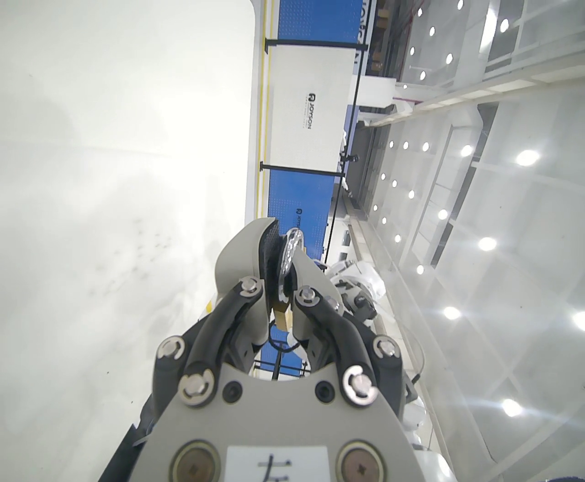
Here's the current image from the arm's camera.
Operator: What is the distance between the camera and the spot at (363, 226), in inches? Round it. Say it as you would aloud.
Robot: two hundred ninety inches
Operator: From the camera, how far is the spot at (74, 410), in inches? Round it. Say it as you would aloud.
Robot: seven inches
Operator: Along the viewing direction, how far away is the spot at (223, 206), in inches? Round it. Say it as you would aloud.
Robot: eighteen inches
